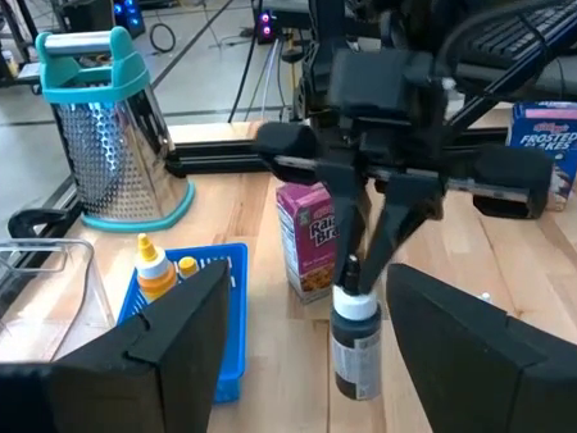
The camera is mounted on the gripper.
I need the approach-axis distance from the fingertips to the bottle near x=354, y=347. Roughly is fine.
~13 cm.
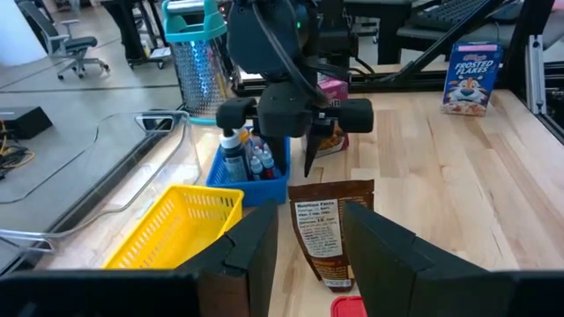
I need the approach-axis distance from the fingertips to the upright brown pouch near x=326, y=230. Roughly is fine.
~14 cm.
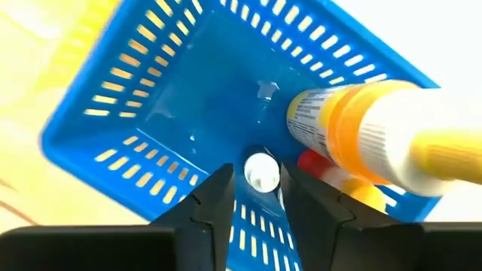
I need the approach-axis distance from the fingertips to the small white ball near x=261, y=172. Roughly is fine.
~1 cm.
